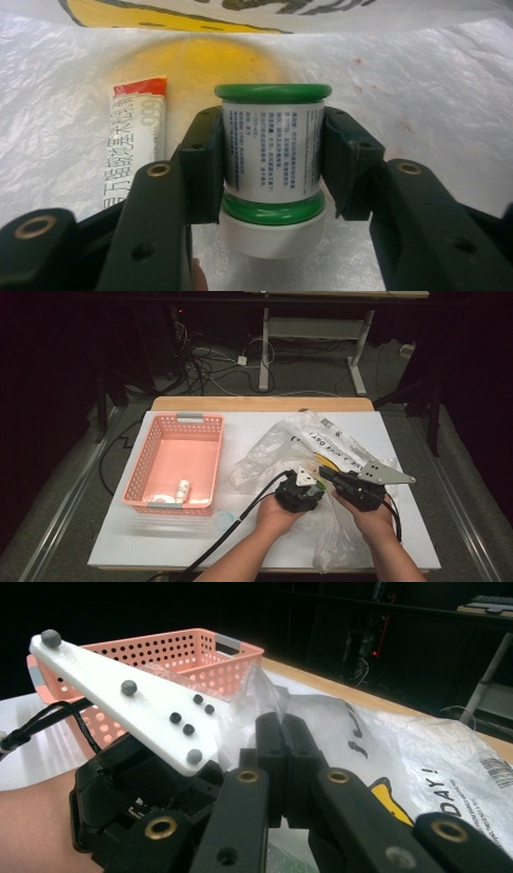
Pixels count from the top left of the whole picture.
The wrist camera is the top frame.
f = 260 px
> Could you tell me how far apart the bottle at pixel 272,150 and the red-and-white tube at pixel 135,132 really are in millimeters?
~73 millimetres
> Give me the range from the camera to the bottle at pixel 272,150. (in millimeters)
~86 millimetres
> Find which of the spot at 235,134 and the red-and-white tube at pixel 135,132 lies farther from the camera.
the red-and-white tube at pixel 135,132
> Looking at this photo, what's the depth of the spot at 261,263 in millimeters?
~105 millimetres
